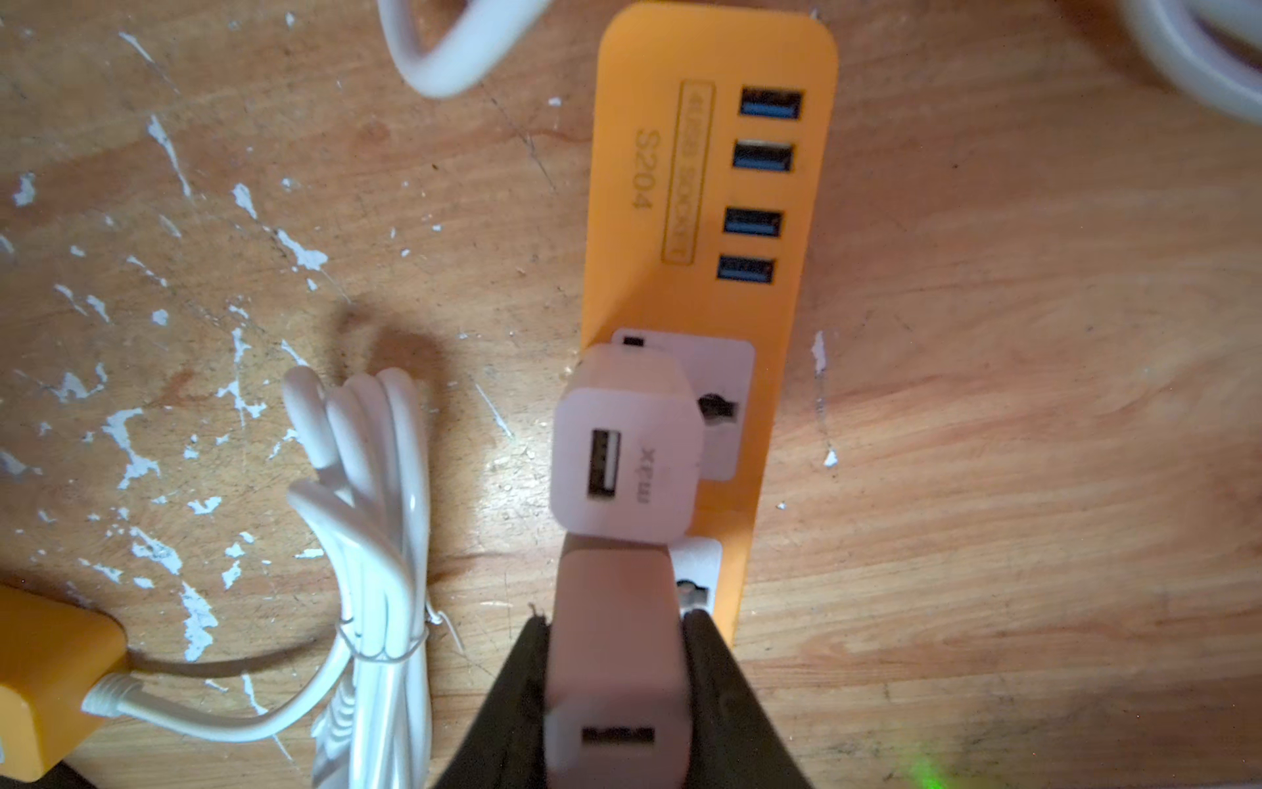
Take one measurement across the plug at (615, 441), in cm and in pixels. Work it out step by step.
Real size: about 2.7 cm
Endpoints: (554, 434), (702, 451)
Size in pixels = sqrt((702 - 554)^2 + (451 - 434)^2) = 149 px
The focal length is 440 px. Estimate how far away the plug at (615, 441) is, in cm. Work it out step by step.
Distance from the camera = focal length * real size / size in pixels = 440 * 2.7 / 149 = 8.0 cm
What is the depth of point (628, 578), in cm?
8.5
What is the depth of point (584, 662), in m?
0.069
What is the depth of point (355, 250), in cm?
13.5
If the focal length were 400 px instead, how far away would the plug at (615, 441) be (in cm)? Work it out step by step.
Distance from the camera = focal length * real size / size in pixels = 400 * 2.7 / 149 = 7.2 cm
